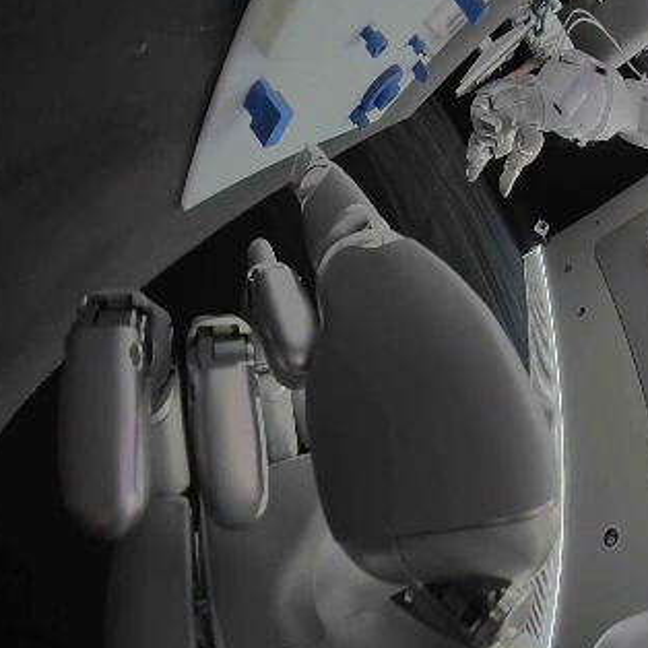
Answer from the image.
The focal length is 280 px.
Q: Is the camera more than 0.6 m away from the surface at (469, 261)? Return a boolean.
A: true
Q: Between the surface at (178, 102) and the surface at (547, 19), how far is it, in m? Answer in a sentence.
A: The surface at (547, 19) and the surface at (178, 102) sit about 1.755 m from each other.
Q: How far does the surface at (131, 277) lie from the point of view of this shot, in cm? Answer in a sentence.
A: The depth of the surface at (131, 277) is 20.4 cm.
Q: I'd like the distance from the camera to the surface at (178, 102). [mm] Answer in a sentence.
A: The surface at (178, 102) is at a depth of 108 mm.
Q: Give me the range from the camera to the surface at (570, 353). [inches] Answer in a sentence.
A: The z-distance from the camera to the surface at (570, 353) is 57.7 in.
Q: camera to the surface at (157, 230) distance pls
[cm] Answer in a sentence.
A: The surface at (157, 230) appears at a camera distance of 18.7 cm.
